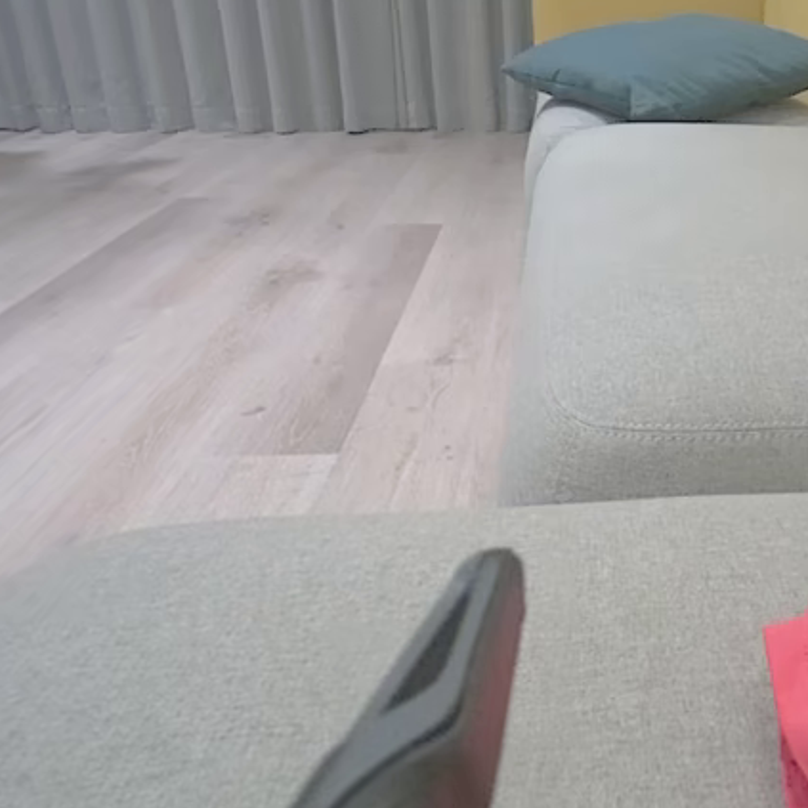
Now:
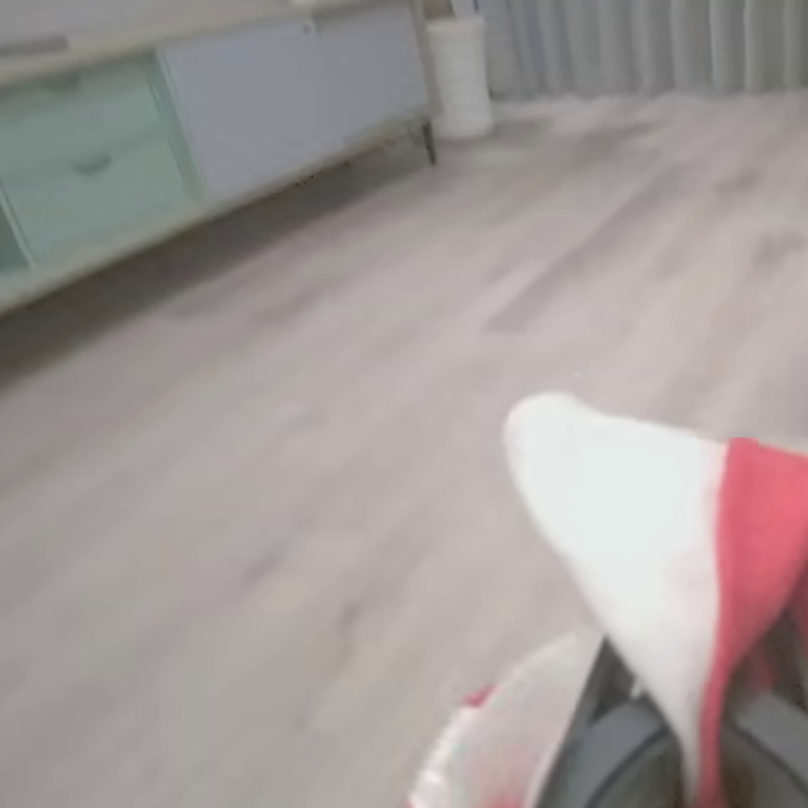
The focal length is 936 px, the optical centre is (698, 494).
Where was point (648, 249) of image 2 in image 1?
[139, 283]
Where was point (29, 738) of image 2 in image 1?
out of view
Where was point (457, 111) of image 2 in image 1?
out of view
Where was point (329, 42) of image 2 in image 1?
out of view
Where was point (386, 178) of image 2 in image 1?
out of view
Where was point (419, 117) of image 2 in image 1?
out of view
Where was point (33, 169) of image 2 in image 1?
out of view
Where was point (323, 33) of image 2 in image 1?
out of view
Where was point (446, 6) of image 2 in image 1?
out of view
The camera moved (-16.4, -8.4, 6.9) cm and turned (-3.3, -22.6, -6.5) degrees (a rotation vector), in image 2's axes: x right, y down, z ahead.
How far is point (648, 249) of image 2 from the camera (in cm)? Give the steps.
In image 1: (139, 283)
Lens distortion: too large to triangulate
Depth ≈ 201.7 cm
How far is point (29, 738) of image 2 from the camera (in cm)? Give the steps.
In image 1: out of view, so can't triangulate
Depth ≈ 89.9 cm
